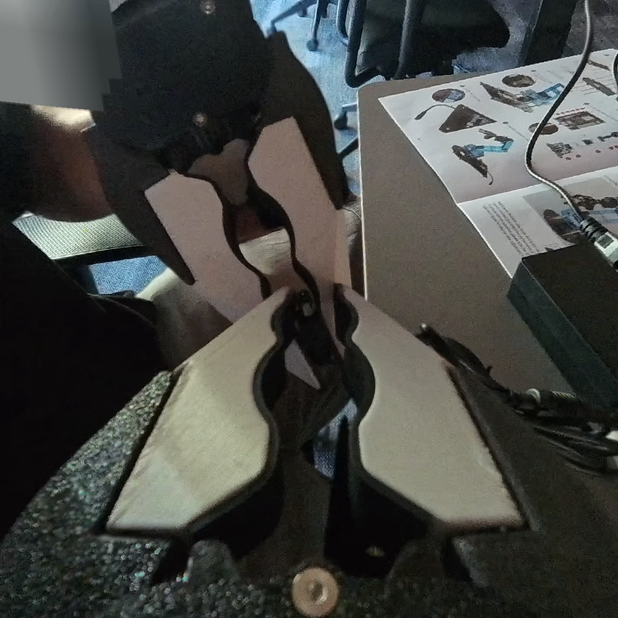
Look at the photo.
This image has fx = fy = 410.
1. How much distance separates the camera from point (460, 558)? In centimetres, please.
about 5.7 cm
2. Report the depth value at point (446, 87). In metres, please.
about 0.473 m
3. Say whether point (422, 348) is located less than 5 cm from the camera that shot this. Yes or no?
no
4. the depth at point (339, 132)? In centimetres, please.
about 188.0 cm
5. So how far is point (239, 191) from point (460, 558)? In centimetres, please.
about 16.8 cm
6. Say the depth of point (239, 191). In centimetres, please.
about 19.0 cm
